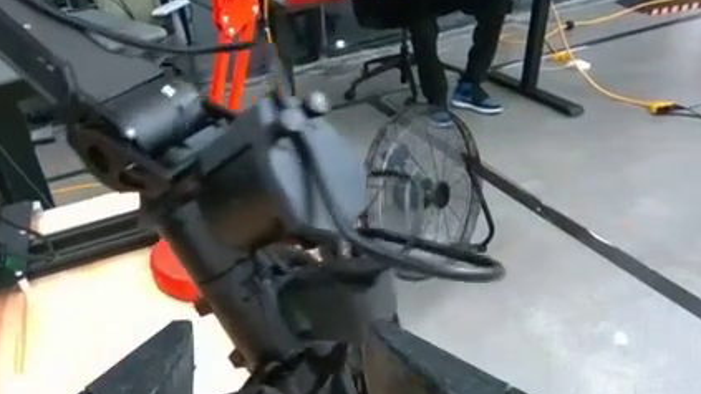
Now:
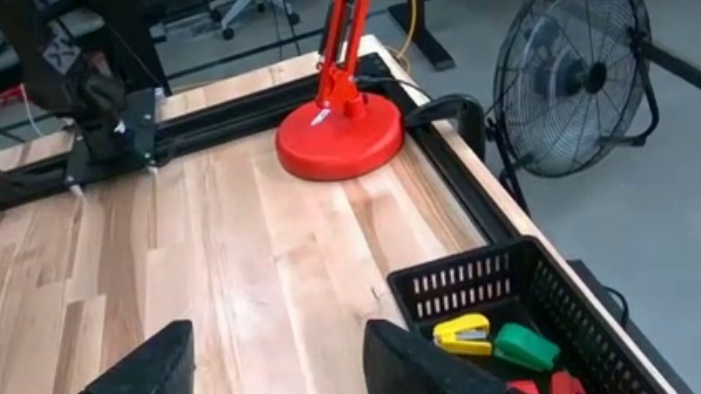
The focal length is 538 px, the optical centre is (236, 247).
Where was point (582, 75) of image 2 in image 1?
[430, 192]
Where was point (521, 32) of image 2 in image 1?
[378, 154]
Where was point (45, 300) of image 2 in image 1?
out of view
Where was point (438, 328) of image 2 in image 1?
out of view
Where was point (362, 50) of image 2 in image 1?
hidden
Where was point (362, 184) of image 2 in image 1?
hidden
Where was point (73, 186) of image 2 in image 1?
out of view
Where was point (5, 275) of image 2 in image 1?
out of view
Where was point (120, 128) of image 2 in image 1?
out of view
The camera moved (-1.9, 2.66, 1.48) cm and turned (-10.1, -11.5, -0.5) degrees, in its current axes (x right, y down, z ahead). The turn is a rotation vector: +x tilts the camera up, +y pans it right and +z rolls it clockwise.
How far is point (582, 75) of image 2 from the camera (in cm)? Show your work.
Match in image 1: (430, 192)
Lens distortion: small
Without the rotation = (430, 192) rotated by (10.1, 11.5, 0.5) degrees = (575, 84)
Parallax in y = 84 - 75 = 9 px, too small to triangulate
Depth: about 150.5 cm
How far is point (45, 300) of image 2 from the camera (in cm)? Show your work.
Match in image 1: out of view, so can't triangulate
Depth: about 57.8 cm
